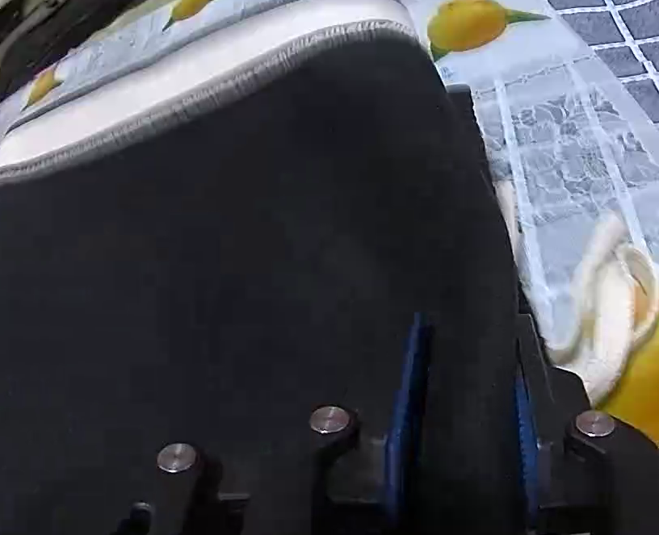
At which pixel can you see a white cloth strip, and how far away, in millimeters? Answer skip if you can't see it.
(614, 290), 154 mm
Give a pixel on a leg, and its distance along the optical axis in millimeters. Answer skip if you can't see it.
skip
camera to the point at (568, 330) distance pls
[millimeters]
approximately 156 mm
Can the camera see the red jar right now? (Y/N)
N
how far away is the point at (63, 81) from the camera in this shot
[millimeters]
approximately 520 mm
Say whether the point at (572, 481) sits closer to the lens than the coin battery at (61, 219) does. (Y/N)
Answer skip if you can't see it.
skip
